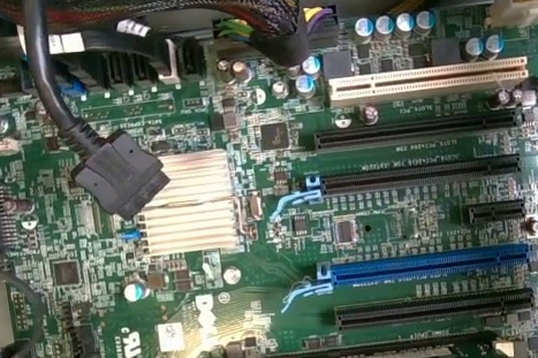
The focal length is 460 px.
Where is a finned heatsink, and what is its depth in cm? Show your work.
Location: (190, 216)
Edge pixels: (180, 155), (191, 251)
Apparent size = sqrt((191 - 180)^2 + (251 - 155)^2) = 97 px
Actual size ≈ 4.3 cm
Depth = focal length * actual size / apparent size = 460 * 4.3 / 97 = 20.4 cm
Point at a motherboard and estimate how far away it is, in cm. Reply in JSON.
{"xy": [403, 243], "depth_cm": 21.5}
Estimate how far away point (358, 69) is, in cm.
21.0
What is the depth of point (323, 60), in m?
0.206
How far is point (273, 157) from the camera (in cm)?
21.3
